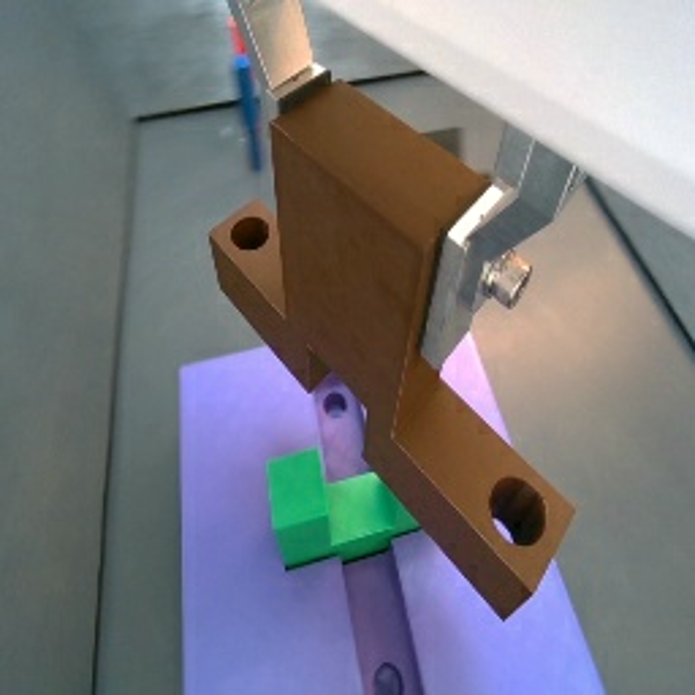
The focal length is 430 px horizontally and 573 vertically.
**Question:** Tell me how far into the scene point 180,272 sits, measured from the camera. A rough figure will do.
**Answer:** 44 centimetres from the camera.

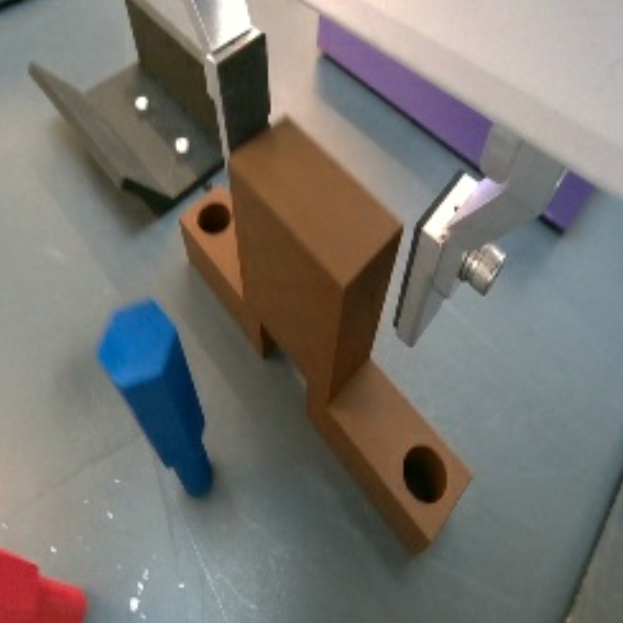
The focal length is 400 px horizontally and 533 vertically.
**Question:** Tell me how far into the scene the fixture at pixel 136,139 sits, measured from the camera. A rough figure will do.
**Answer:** 29 centimetres from the camera.

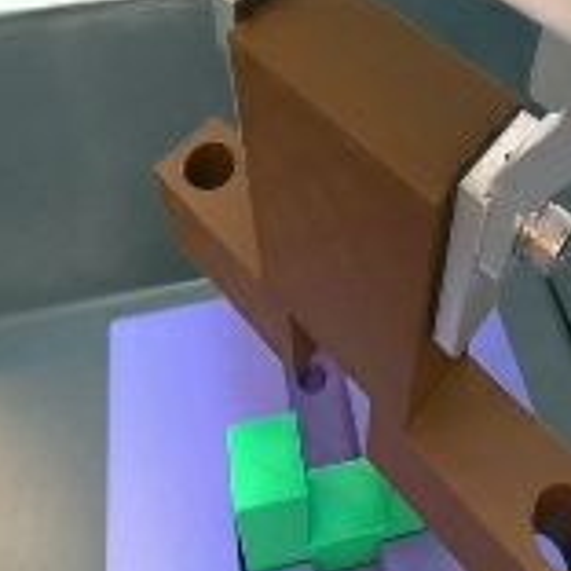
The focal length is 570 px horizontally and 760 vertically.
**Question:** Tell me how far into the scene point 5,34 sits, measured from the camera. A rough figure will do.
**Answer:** 33 centimetres from the camera.

